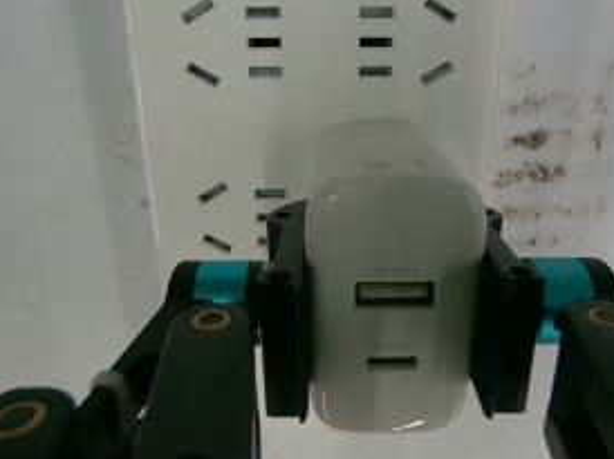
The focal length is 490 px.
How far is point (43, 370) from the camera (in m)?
0.171
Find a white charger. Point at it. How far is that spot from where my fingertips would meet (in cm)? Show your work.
Where the fingertips would meet: pixel (367, 240), depth ≈ 11.2 cm
White charger: pixel (397, 227), depth ≈ 8.0 cm
Forward = object depth - fingertip depth = 8.0 - 11.2 = -3.2 cm
Right of the fingertips ≈ 0.2 cm
Down from the fingertips ≈ -0.4 cm
Total distance = √(forward² + right² + down²) = √((-3.2)² + 0.2² + (-0.4)²) = 3.2 cm
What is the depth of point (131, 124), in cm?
14.3
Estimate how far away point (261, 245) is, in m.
0.126
